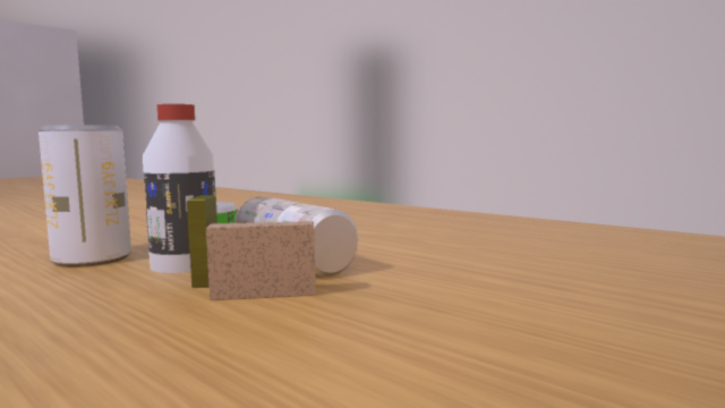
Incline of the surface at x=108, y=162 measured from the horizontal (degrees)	90°
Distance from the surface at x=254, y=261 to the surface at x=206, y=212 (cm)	5.7 centimeters
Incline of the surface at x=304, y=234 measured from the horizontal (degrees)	90°
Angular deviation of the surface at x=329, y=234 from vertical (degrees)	0°
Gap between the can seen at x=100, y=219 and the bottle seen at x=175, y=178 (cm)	3.6 centimeters
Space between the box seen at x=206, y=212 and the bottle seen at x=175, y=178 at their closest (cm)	2.7 centimeters
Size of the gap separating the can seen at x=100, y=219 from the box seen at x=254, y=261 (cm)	15.2 centimeters
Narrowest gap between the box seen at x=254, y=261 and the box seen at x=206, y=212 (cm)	1.9 centimeters
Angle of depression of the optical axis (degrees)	7°
